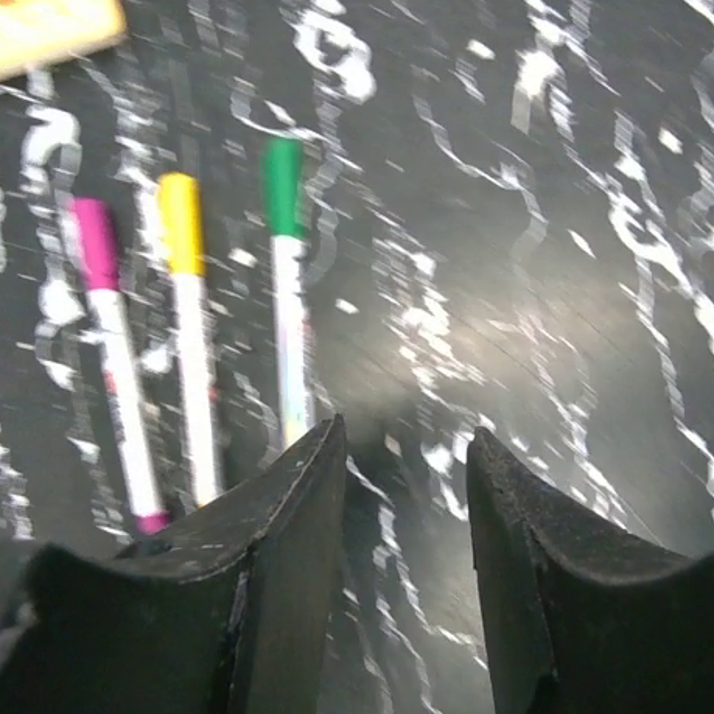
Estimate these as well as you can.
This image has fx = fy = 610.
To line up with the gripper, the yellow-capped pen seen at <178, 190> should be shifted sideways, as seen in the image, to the right.
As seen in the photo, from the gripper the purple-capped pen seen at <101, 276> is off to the left.
